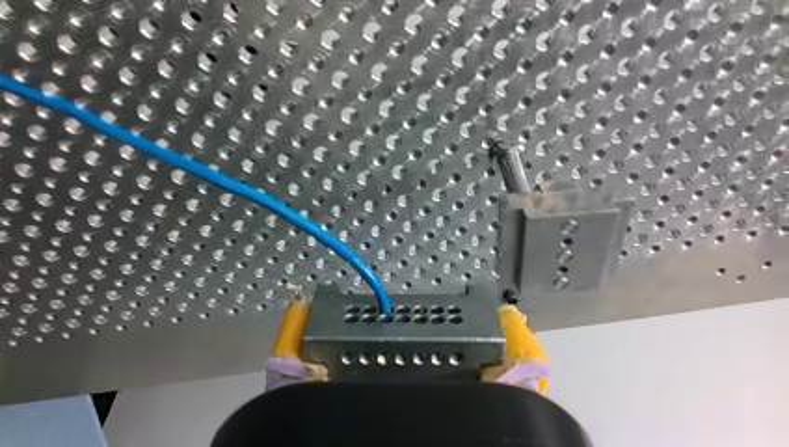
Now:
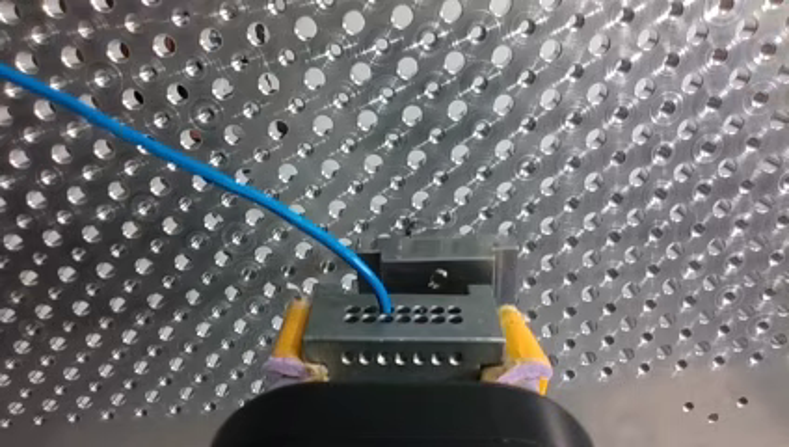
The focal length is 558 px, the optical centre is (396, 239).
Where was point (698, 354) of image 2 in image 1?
[735, 230]
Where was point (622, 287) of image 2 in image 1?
[676, 181]
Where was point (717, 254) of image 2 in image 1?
[762, 148]
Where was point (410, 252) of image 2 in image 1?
[558, 215]
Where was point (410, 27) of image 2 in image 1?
out of view
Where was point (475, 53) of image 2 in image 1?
out of view
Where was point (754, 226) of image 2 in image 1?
out of view
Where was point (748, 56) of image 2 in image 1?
out of view
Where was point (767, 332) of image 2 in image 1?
out of view
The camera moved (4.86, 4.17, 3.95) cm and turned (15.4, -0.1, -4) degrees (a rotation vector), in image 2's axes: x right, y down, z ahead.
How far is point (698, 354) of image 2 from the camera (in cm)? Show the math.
Match in image 1: (735, 230)
Lens distortion: small
Without the rotation = (735, 230) rotated by (-15.4, 0.1, 4) degrees = (744, 408)
Parallax in y = 408 - 354 = 54 px
Pixels from centre = 408 - 239 = 169 px
Depth = (focal length * move down - pixels from centre * move ahead) / parallax = (558 * 4.17 - 169 * 3.95) / 54 = (2326.86 - 667.55) / 54 = 1659.31 / 54 = 30.7 cm
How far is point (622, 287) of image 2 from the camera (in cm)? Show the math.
Match in image 1: (676, 181)
Lens distortion: small
Without the rotation = (676, 181) rotated by (-15.4, 0.1, 4) degrees = (679, 352)
Parallax in y = 352 - 287 = 65 px
Pixels from centre = 352 - 239 = 113 px
Depth = (focal length * move down - pixels from centre * move ahead) / parallax = (558 * 4.17 - 113 * 3.95) / 65 = (2326.86 - 446.35) / 65 = 1880.51 / 65 = 28.9 cm
